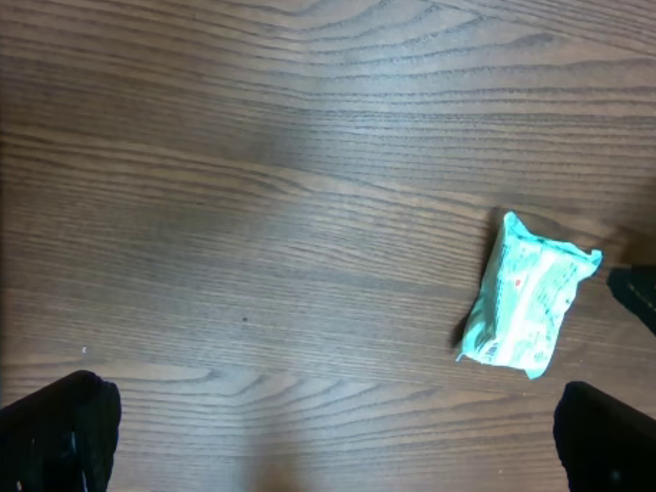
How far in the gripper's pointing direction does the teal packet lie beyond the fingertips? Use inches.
Still 8.9 inches.
